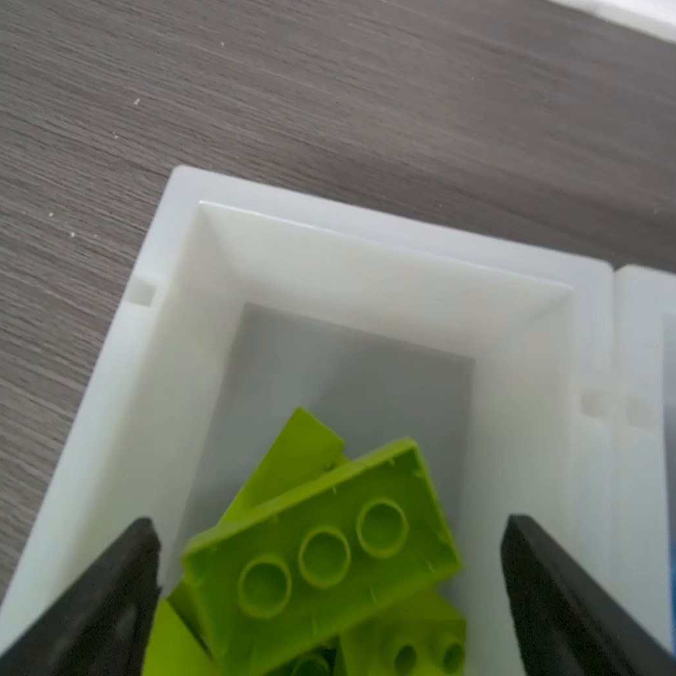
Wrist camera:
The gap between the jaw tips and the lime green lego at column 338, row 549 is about 2.1 cm.
